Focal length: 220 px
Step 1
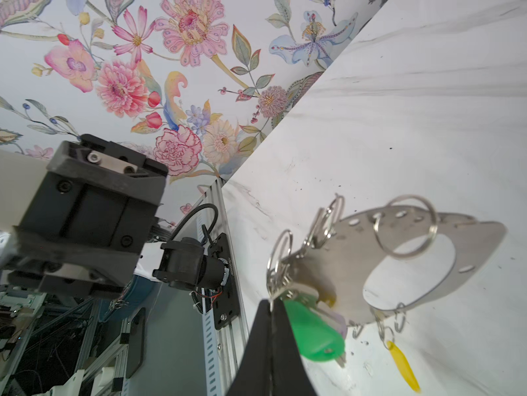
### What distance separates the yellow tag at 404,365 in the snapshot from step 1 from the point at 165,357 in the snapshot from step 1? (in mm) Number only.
540

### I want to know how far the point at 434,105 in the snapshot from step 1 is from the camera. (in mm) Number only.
332

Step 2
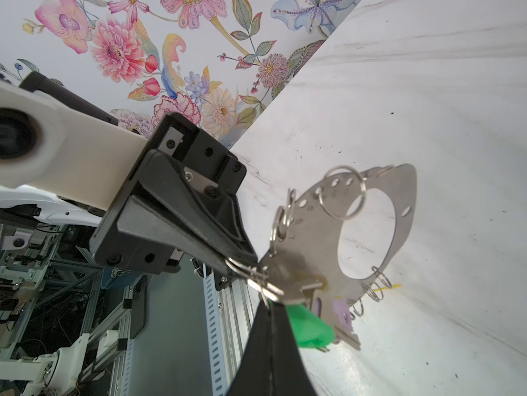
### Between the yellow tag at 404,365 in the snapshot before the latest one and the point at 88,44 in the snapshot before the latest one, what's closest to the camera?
yellow tag at 404,365 in the snapshot before the latest one

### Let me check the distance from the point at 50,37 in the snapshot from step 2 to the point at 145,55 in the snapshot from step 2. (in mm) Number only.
175

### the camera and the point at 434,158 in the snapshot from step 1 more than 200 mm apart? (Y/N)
Y

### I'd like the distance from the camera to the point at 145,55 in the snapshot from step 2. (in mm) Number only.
519

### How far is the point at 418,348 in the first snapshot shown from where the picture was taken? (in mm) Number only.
248

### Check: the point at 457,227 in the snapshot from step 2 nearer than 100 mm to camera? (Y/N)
N

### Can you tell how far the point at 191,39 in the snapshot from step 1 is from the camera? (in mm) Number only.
498

